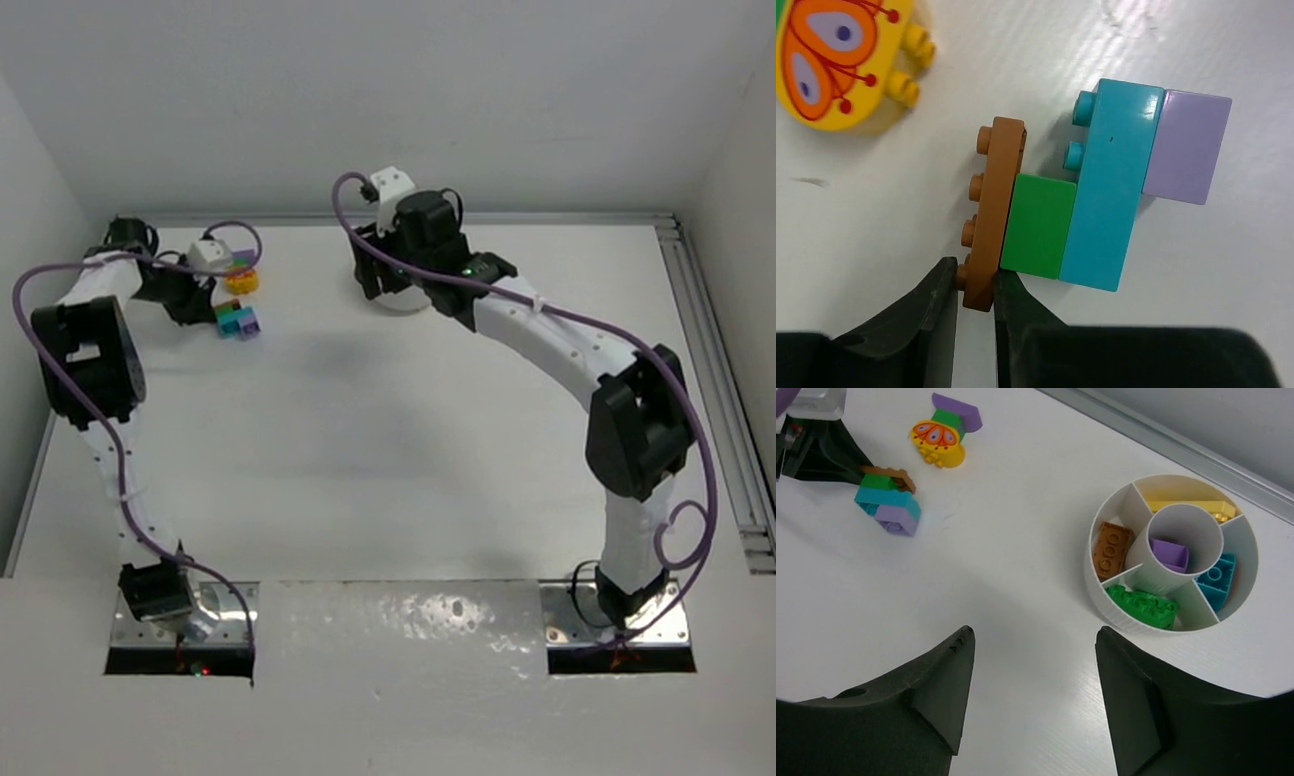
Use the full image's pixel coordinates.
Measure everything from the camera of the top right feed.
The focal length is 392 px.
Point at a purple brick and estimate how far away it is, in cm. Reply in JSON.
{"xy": [1187, 146], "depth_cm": 11.2}
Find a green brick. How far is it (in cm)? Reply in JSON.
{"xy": [1039, 226], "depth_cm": 12.1}
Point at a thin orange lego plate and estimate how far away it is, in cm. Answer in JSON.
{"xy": [992, 211], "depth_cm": 12.3}
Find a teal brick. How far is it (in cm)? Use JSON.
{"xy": [1112, 196], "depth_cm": 11.7}
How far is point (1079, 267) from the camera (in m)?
0.122
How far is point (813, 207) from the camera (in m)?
0.165
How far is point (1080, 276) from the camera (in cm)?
12.3
